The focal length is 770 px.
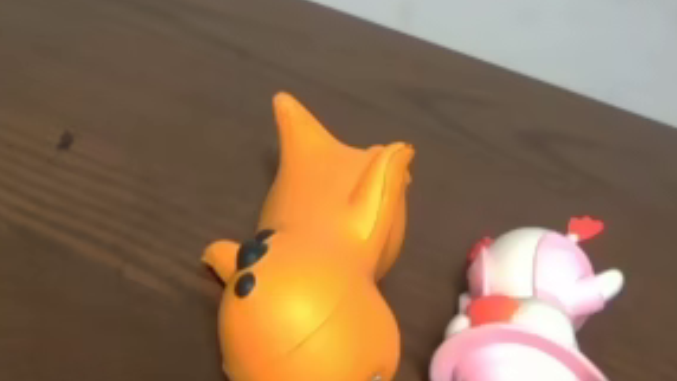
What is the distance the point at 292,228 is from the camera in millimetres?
285

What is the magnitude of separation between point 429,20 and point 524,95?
0.312ft

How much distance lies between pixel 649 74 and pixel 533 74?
85 millimetres

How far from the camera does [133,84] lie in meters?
0.453

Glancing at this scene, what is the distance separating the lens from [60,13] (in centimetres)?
50.0

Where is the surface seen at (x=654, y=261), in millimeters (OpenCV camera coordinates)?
(181, 41, 446)

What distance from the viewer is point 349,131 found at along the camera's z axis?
47.1 cm

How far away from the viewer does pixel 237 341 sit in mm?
257

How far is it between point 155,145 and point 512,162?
8.90 inches

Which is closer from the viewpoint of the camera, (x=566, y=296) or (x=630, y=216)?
(x=566, y=296)

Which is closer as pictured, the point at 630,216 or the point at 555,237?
the point at 555,237

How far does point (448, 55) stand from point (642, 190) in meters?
0.182

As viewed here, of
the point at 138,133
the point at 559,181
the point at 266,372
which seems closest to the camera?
the point at 266,372

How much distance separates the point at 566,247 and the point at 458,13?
298 mm

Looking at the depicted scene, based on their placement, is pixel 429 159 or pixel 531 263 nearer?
pixel 531 263

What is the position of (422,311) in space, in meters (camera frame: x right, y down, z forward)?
(0.039, 0.056, 0.360)

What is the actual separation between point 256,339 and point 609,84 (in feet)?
1.429

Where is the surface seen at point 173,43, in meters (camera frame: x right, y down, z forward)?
(-0.109, -0.097, 0.504)

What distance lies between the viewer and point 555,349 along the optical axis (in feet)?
0.948

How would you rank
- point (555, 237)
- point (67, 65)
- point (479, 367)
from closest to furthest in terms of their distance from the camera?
point (479, 367) < point (555, 237) < point (67, 65)

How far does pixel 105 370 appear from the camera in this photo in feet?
0.941

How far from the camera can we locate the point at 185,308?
32.2 cm

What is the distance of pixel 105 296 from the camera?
31.5 cm
